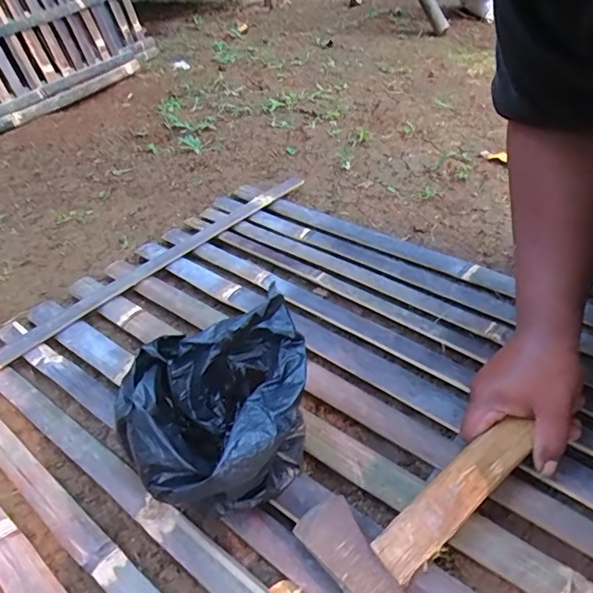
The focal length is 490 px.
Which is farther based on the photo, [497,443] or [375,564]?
[497,443]

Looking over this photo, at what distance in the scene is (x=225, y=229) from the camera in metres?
0.74

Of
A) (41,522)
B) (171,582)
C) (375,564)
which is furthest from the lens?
(41,522)

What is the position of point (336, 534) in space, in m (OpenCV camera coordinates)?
(0.031, 0.182, 0.375)

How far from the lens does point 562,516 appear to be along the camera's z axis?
0.40 meters

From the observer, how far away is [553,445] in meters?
0.41

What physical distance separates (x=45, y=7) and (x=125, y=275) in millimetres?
756

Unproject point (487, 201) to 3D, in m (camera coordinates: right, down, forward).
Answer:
(0.309, -0.154, 0.796)

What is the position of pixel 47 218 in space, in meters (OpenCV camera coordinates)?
(-0.421, -0.133, 0.831)

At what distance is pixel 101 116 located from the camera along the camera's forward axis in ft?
3.69

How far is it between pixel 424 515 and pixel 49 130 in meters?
1.11

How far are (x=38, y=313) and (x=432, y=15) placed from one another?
56.70 inches

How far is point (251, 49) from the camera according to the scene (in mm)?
1557

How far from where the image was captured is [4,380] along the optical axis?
543 mm

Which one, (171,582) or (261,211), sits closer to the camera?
(171,582)

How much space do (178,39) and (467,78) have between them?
91.5cm

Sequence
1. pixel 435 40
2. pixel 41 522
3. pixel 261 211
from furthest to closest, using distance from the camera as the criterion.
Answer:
pixel 435 40
pixel 261 211
pixel 41 522

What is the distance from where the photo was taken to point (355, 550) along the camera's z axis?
361 mm

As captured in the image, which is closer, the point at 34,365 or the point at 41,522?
the point at 41,522

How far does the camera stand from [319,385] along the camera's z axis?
51.6 cm

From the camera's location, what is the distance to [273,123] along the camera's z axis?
3.541 feet

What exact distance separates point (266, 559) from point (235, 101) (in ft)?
3.44

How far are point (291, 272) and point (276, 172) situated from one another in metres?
0.31
